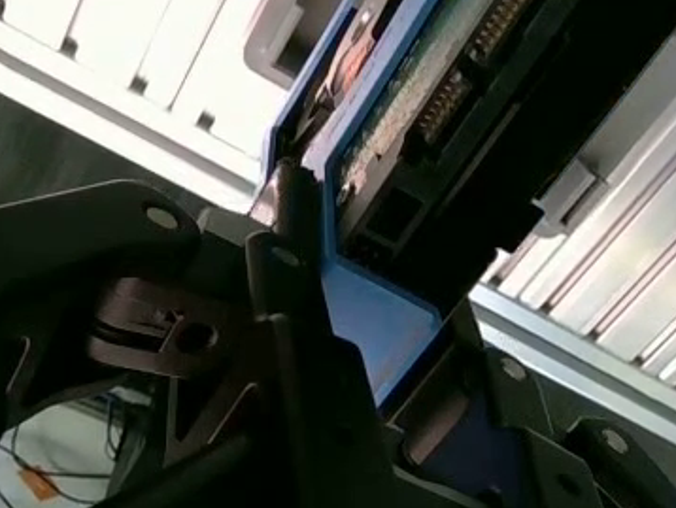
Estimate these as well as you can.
The range from the camera to point <312, 376> is 92 mm.
Seen from the camera, point <399, 116> lies at a depth of 136 mm.
The estimated depth of point <497, 274> from the camera is 461 mm.
